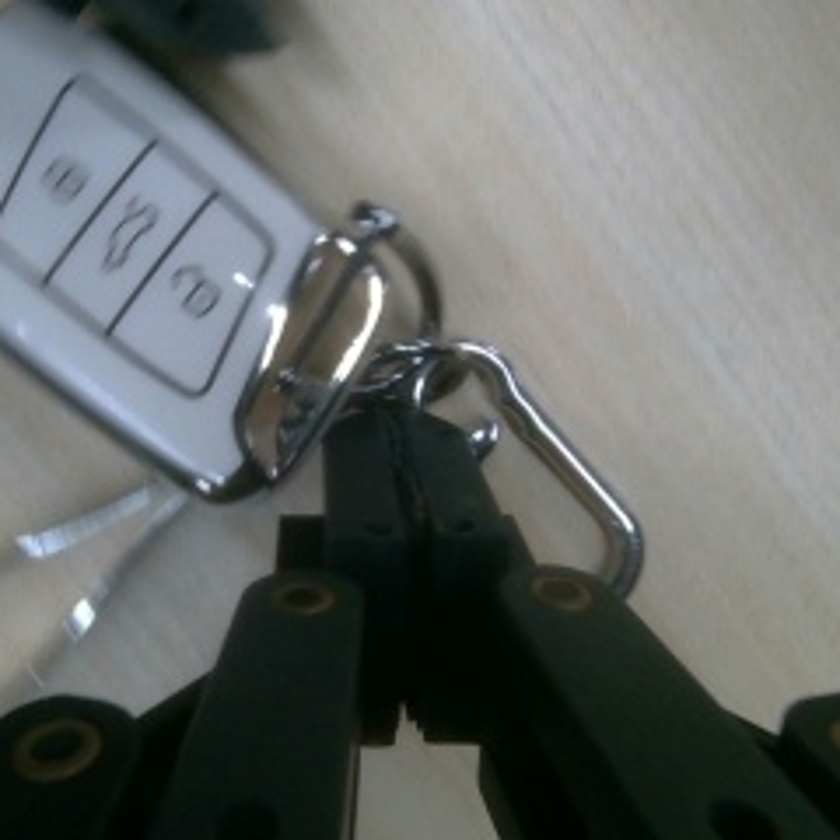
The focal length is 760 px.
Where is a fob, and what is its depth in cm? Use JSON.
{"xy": [75, 201], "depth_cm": 9.0}
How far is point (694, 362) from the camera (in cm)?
10.5
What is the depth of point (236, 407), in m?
0.087
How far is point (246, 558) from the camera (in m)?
0.119
